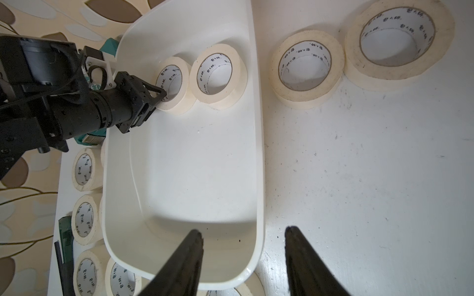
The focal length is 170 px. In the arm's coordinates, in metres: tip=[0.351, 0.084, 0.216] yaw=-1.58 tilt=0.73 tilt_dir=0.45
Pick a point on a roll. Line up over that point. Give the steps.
Roll: pixel (218, 76)
Spot straight below the gripper: (284, 198)
Error right in the picture ≈ -0.131 m
Error up in the picture ≈ 0.237 m
Picture right, in the arm's axes = (cos(yaw), sin(yaw)) = (cos(-1.58), sin(-1.58)) = (-0.009, -1.000)
Picture up, in the arm's axes = (-sin(yaw), cos(yaw)) = (1.000, -0.009)
Move = error right × picture right + error up × picture up = -0.131 × (-0.009, -1.000) + 0.237 × (1.000, -0.009) = (0.238, 0.129) m
Goal = tip + move = (0.351, 0.084) + (0.238, 0.129) = (0.589, 0.213) m
Distance to move = √(0.238² + 0.129²) = 0.271 m
Lined up before moving (within 0.02 m)? 0.271 ≥ 0.02, so no
